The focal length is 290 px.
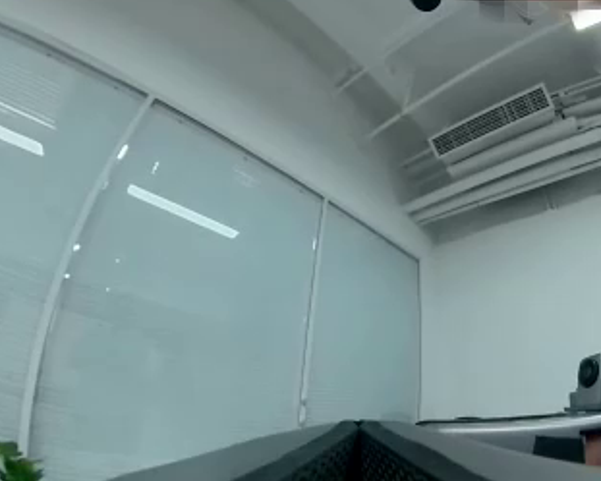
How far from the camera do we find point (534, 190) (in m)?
1.948

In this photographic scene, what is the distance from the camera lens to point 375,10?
5.177 feet

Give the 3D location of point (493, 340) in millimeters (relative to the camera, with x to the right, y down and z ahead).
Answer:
(1336, 684, 1663)

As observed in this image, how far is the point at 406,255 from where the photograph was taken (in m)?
2.188

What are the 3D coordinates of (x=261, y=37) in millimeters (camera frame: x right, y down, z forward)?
(-304, -1403, 1875)

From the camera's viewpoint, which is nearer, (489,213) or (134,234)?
(134,234)

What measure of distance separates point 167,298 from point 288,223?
72.7cm

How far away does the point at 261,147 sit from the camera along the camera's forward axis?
1.595 meters

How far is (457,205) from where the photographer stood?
2114 mm

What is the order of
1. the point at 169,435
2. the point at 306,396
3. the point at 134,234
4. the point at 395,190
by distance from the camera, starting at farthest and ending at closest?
1. the point at 395,190
2. the point at 306,396
3. the point at 134,234
4. the point at 169,435

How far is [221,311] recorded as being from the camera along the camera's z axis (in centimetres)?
120.0

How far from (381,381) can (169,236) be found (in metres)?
1.418

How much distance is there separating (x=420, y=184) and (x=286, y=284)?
183.3 centimetres

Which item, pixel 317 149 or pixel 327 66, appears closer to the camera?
pixel 317 149

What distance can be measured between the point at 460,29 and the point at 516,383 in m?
2.401

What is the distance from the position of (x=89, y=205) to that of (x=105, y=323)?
0.427 meters

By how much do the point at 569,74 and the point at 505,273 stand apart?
162.4 cm

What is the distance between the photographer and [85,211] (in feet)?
3.252

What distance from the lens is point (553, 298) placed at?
58.35 inches

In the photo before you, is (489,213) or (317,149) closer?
(317,149)

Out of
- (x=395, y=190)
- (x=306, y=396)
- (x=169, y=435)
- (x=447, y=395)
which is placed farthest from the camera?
(x=395, y=190)

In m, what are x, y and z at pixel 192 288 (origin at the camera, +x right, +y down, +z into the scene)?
(-0.441, 0.187, 1.161)

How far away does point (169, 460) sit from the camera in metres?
0.869
